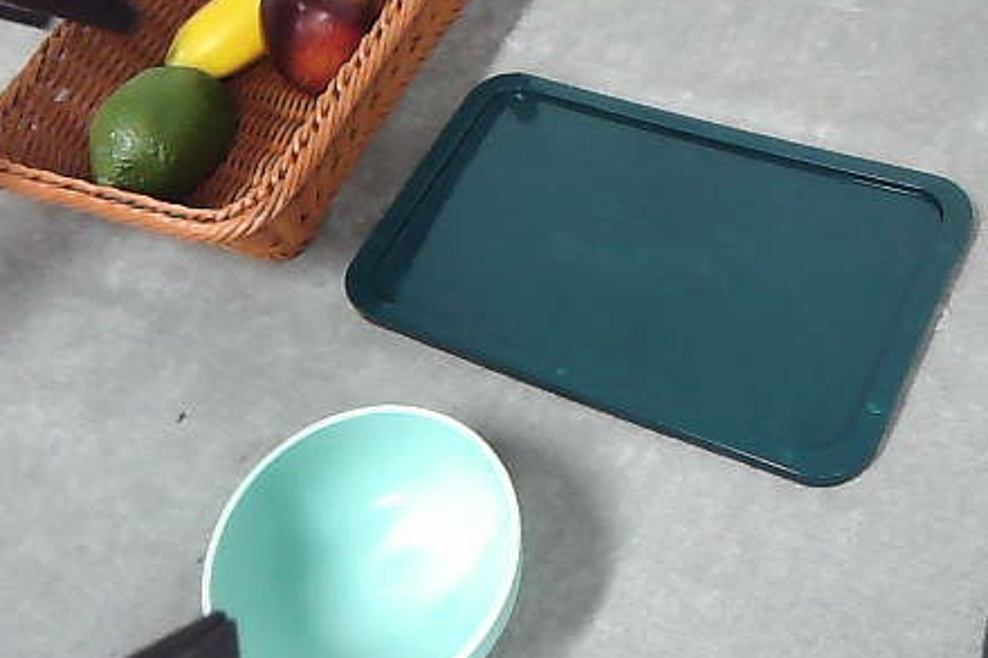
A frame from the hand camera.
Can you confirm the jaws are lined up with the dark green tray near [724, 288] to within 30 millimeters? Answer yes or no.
No.
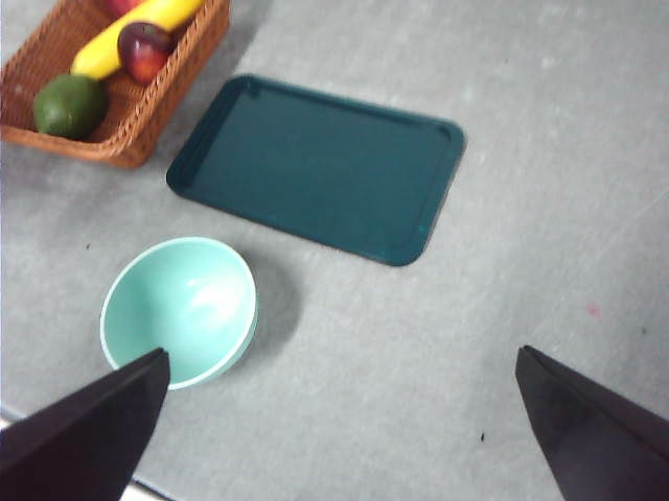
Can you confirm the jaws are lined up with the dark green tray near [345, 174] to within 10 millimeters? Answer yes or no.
No.
